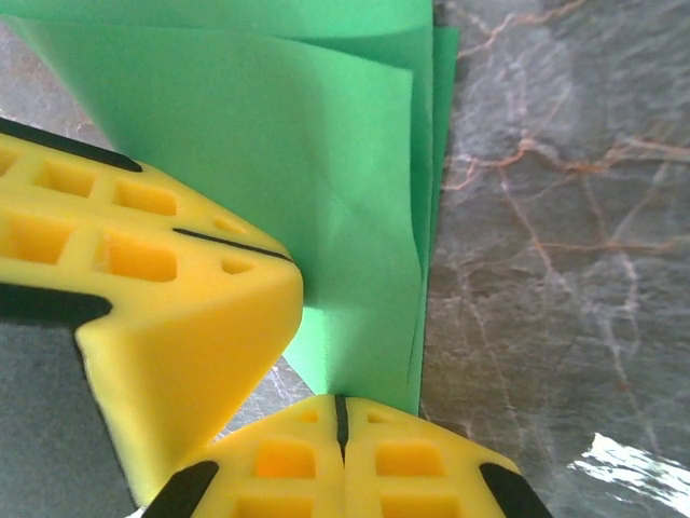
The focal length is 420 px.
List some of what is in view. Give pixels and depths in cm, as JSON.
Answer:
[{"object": "paper", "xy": [345, 216], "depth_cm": 6.8}]

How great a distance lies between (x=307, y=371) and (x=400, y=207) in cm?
4.6

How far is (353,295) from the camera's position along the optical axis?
0.245 feet

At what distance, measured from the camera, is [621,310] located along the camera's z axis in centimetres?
5.4

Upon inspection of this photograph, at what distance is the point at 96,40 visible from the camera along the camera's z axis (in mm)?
77

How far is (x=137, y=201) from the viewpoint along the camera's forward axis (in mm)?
76

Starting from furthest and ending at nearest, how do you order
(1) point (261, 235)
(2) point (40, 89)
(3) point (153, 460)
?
(2) point (40, 89), (1) point (261, 235), (3) point (153, 460)

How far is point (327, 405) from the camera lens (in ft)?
0.271

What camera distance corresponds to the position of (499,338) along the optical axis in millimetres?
65

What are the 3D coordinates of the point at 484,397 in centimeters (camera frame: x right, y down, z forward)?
(2.3, 2.4, 7.2)

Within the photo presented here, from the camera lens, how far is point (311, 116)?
0.208 ft

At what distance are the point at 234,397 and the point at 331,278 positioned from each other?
0.026 metres

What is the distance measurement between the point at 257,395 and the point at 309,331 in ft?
0.120

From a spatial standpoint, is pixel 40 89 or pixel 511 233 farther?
pixel 40 89

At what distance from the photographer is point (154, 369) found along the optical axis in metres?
0.049

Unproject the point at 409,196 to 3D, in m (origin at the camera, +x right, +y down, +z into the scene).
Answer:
(0.009, -0.008, 0.061)

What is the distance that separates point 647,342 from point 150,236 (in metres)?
0.070
